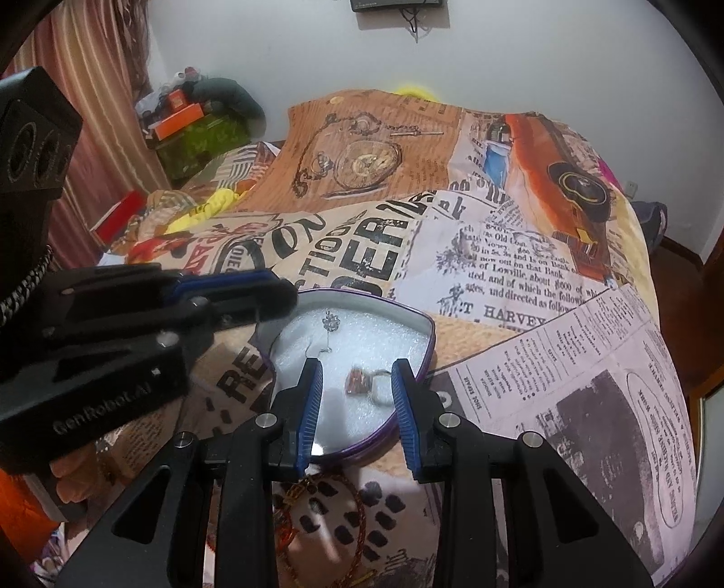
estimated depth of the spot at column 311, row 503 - 11.4 cm.
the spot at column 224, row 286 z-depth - 10.2 cm.
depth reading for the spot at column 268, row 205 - 48.4 cm.
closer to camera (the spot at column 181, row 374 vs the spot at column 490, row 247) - The spot at column 181, row 374.
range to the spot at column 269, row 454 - 6.7 cm.
